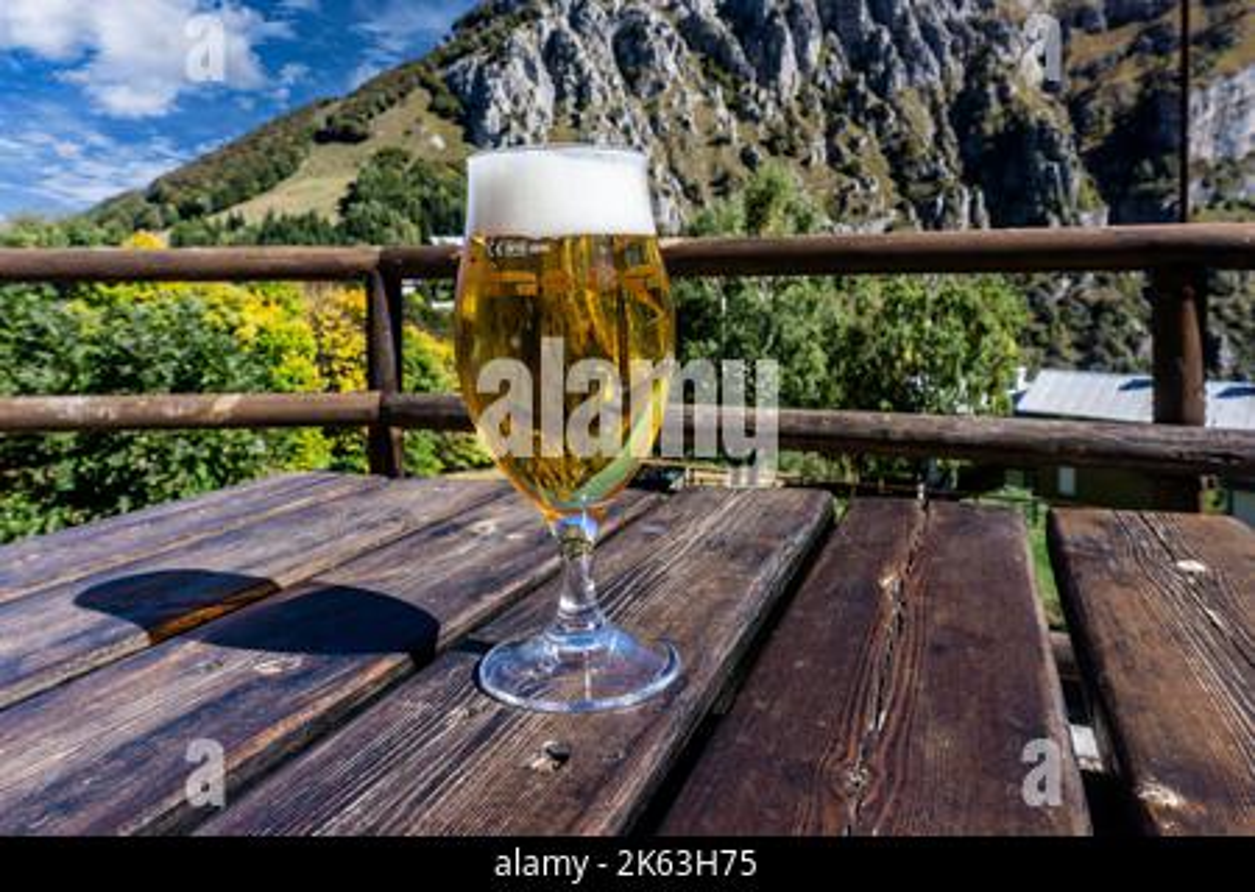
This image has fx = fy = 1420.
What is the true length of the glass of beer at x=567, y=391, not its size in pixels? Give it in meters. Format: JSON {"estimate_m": 0.185}
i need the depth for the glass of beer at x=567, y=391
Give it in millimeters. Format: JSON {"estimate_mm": 458}
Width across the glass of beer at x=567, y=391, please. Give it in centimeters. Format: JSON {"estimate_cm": 6.6}
